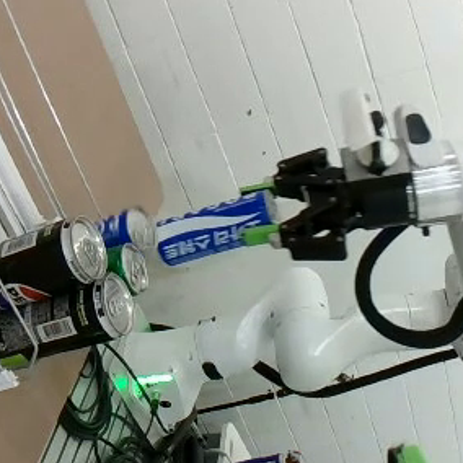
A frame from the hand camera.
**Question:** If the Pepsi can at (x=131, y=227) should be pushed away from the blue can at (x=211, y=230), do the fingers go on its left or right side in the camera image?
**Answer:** right

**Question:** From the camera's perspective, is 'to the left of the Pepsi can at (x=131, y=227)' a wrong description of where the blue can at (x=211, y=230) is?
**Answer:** yes

